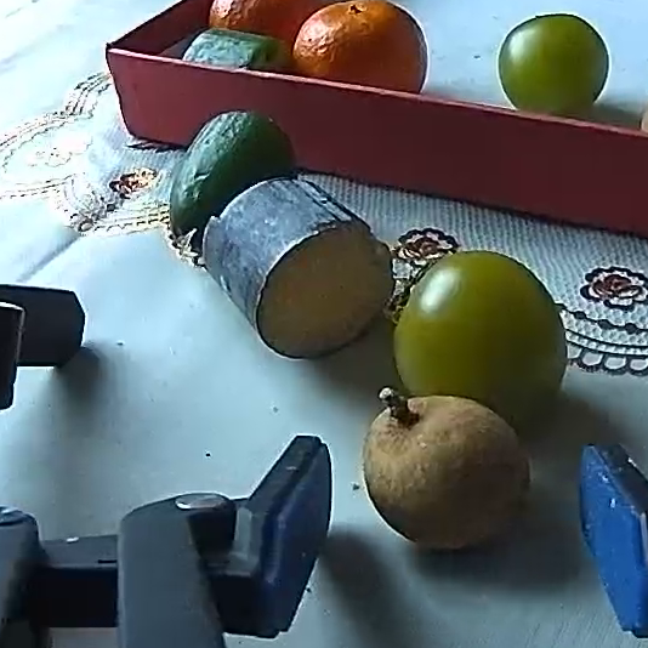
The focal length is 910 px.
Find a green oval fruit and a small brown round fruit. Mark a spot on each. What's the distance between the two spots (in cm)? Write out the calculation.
Green oval fruit: at (227, 160), depth ≈ 23.7 cm
Small brown round fruit: at (447, 471), depth ≈ 15.0 cm
Gap in the image plane ≈ 8.5 cm
Depth gap = 23.7 - 15.0 = 8.7 cm
Distance = sqrt(gap in the image plane^2 + depth gap^2) = sqrt(8.5^2 + 8.7^2) = 12.2 cm
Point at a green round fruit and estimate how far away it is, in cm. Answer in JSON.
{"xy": [481, 336], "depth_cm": 17.2}
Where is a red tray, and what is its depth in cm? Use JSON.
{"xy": [643, 187], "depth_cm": 22.4}
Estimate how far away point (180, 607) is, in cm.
7.3
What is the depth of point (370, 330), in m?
0.214
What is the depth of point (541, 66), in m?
0.273
